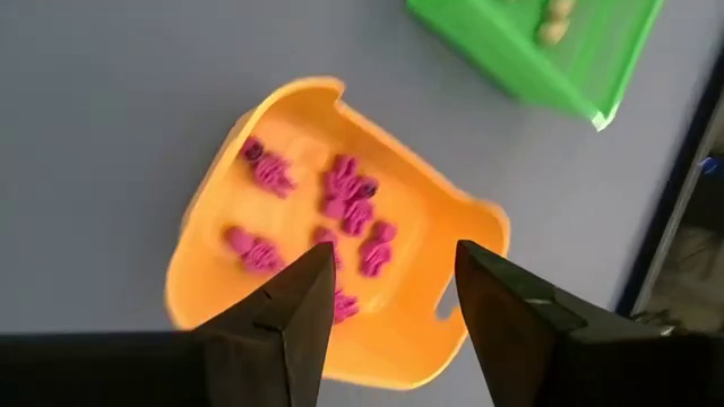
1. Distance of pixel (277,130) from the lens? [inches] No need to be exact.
About 7 in.
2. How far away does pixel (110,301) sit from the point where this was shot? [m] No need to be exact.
About 0.16 m.
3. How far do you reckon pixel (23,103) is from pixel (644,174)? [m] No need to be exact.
About 0.50 m.
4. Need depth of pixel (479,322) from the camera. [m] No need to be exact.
About 0.09 m.
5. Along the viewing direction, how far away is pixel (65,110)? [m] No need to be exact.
About 0.14 m.
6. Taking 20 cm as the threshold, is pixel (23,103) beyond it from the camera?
No.
